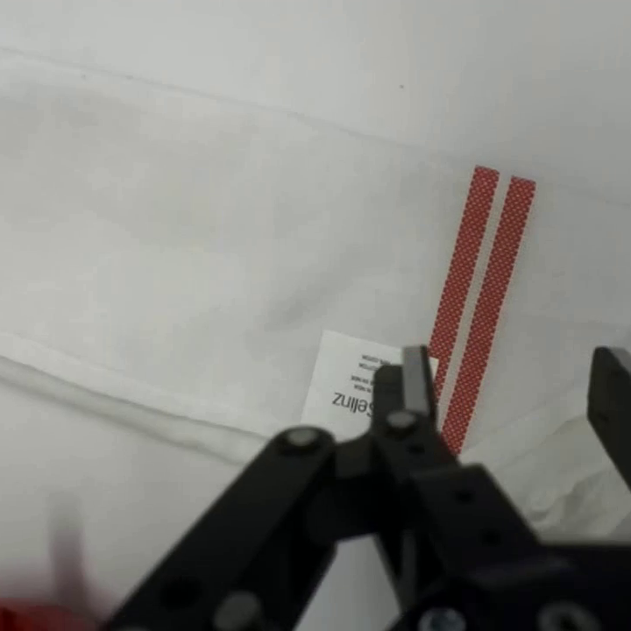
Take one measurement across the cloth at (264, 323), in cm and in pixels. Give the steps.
Real size ≈ 15.6 cm
Endpoints: (229, 458), (318, 123)
Size in pixels = √((318 - 229)² + (458 - 123)²) = 347 px
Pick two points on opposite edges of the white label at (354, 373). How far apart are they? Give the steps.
Real size ≈ 4.3 cm
Endpoints: (340, 431), (363, 340)
Size in pixels = √((363 - 340)² + (431 - 340)²) = 94 px
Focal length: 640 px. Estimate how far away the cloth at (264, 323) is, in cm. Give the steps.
Depth = focal length × real size / size in pixels = 640 × 15.6 / 347 = 28.8 cm
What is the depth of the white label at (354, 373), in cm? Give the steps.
Depth = focal length × real size / size in pixels = 640 × 4.3 / 94 = 29.3 cm
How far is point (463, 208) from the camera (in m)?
0.27
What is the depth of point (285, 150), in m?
0.28
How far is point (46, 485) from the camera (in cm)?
32.0
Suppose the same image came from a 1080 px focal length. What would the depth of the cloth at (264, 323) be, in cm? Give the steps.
Depth = focal length × real size / size in pixels = 1080 × 15.6 / 347 = 48.6 cm
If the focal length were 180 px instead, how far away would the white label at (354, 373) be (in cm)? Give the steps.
Depth = focal length × real size / size in pixels = 180 × 4.3 / 94 = 8.2 cm
